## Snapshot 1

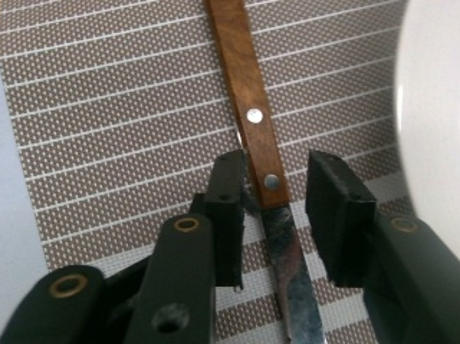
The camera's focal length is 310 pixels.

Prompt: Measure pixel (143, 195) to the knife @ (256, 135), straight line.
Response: Approximately 2.1 inches.

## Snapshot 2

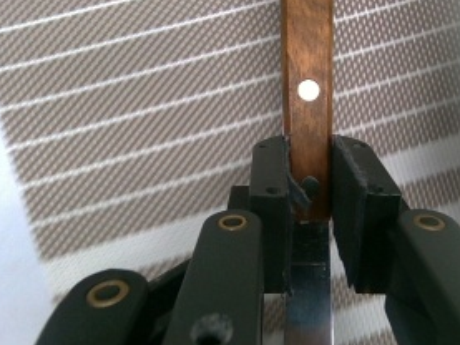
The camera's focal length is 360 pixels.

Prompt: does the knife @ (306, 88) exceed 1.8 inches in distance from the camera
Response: Yes.

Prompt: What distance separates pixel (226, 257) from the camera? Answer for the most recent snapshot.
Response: The depth is 2.5 inches.

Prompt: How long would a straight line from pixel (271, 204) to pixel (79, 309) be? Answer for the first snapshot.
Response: About 3.3 inches, straight-line.

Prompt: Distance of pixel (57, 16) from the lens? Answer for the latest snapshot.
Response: 5.0 inches, roughly.

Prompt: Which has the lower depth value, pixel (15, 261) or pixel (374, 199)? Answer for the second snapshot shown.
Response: Pretty sure it's pixel (374, 199).

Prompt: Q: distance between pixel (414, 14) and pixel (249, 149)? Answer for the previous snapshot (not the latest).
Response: Close to 2.9 inches.

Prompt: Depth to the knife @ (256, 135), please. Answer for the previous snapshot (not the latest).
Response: About 4.9 inches.

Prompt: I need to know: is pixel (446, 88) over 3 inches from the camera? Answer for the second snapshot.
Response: Yes.

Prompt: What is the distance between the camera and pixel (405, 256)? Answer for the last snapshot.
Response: Approximately 2.6 inches.

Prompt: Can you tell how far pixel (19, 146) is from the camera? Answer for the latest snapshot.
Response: About 4.9 inches from the camera.

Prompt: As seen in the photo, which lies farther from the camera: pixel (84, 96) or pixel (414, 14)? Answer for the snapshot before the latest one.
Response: Pixel (84, 96) is the farther one.

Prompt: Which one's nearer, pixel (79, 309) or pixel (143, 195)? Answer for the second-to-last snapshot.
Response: Pixel (79, 309) is closer.

